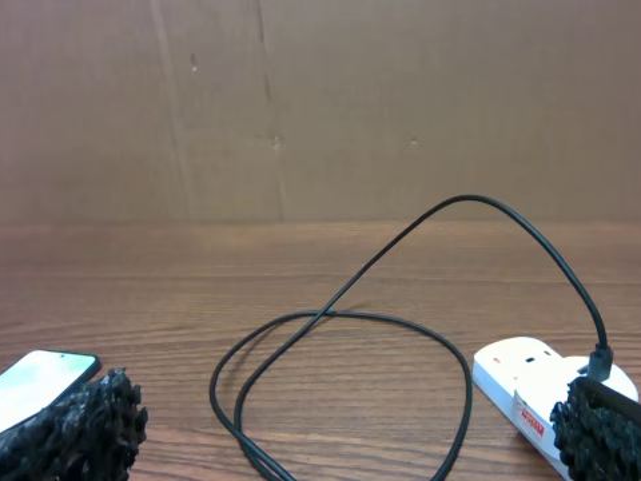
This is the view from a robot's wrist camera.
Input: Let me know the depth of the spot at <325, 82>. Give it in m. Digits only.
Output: 0.565
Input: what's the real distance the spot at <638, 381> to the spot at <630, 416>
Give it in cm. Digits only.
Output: 32.3
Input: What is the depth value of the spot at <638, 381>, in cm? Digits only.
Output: 31.4
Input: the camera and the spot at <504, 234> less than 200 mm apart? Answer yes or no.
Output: No
